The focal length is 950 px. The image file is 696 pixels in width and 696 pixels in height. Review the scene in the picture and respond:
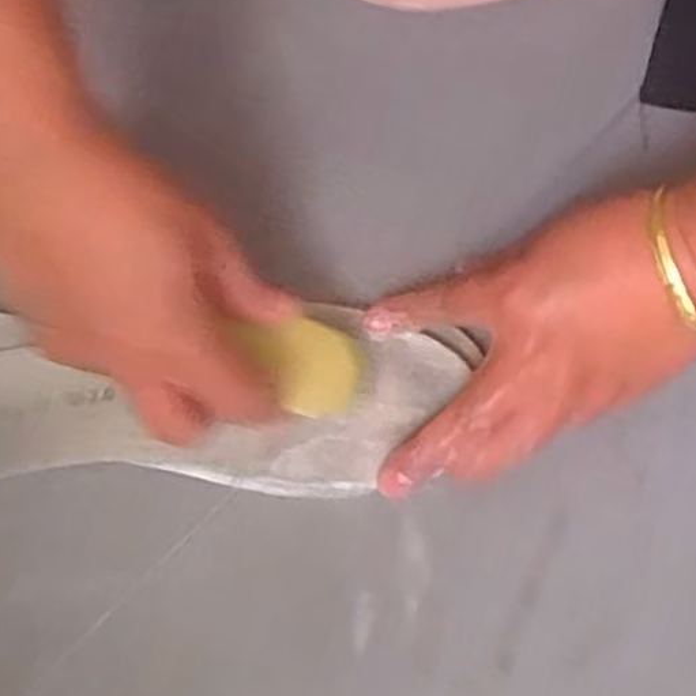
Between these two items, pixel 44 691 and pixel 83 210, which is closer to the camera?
pixel 83 210

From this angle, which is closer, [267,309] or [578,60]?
[267,309]

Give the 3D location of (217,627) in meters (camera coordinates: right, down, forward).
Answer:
(-0.053, 0.114, 0.393)

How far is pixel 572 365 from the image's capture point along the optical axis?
0.368 metres

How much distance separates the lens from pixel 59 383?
41.1 cm

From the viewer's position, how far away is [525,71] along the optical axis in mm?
485

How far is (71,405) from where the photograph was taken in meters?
0.411

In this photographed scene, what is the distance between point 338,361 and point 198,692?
14.4cm

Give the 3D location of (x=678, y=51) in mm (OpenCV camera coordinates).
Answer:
(165, -148, 470)

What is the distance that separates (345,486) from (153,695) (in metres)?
0.112

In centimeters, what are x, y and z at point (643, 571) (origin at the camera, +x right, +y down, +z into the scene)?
(12.1, 9.1, 39.4)

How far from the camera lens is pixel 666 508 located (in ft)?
1.309

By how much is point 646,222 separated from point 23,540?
11.01 inches

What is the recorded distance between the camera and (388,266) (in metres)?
0.442

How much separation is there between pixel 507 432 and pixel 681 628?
10.9 centimetres

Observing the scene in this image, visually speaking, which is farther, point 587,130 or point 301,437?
point 587,130

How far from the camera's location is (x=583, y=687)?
15.09 inches

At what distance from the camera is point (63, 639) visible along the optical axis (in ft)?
1.272

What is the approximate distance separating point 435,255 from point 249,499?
0.142 m

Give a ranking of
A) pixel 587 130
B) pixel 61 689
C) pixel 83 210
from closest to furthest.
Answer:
pixel 83 210, pixel 61 689, pixel 587 130

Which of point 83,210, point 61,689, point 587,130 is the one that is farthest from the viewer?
point 587,130

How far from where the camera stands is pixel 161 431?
0.374 meters

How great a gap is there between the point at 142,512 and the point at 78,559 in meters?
0.032
